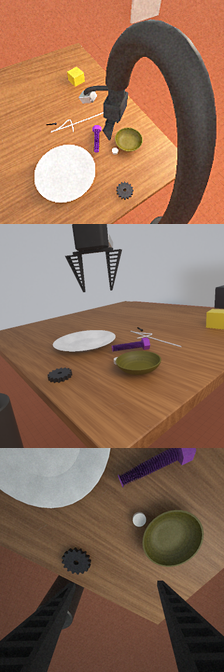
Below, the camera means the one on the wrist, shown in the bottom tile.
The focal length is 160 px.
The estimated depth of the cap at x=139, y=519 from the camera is 272 mm.
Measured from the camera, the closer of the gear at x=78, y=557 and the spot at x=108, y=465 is the spot at x=108, y=465.
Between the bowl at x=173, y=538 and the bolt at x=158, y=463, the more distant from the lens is the bowl.
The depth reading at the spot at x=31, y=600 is 1586 mm.
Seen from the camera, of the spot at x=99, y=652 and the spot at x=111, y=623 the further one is the spot at x=99, y=652.
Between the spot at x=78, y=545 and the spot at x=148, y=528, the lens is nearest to the spot at x=148, y=528.
